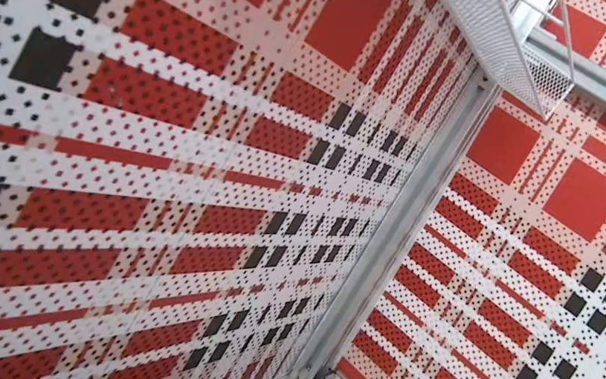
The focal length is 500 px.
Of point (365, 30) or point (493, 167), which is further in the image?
point (493, 167)

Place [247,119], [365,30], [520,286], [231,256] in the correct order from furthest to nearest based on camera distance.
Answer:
1. [520,286]
2. [231,256]
3. [365,30]
4. [247,119]

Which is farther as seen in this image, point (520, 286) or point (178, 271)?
point (520, 286)

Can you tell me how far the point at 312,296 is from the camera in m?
0.59

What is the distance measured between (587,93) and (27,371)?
1.779 feet

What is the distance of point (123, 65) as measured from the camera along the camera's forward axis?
25.8 cm

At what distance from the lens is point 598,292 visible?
1.694 feet

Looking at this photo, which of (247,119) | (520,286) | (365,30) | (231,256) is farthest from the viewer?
(520,286)

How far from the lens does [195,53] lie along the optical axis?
28.1 centimetres

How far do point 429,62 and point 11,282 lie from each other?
1.174 ft

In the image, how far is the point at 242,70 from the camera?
1.022 feet

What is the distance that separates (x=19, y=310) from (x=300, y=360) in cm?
41.0

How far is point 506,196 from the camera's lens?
572mm

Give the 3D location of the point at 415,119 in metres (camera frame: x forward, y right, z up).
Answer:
(0.520, 0.122, 0.070)

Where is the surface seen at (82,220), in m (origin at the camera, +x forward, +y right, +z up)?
(0.296, -0.111, -0.015)

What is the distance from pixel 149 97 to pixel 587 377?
52.9cm

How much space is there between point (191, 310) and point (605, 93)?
458 millimetres

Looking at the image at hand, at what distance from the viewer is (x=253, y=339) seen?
53.5cm

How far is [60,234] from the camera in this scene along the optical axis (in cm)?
29.2

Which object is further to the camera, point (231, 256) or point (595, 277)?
point (595, 277)

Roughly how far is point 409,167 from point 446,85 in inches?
4.01

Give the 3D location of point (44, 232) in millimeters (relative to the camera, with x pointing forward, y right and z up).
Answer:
(285, -123, -20)

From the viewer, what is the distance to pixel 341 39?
1.178 ft
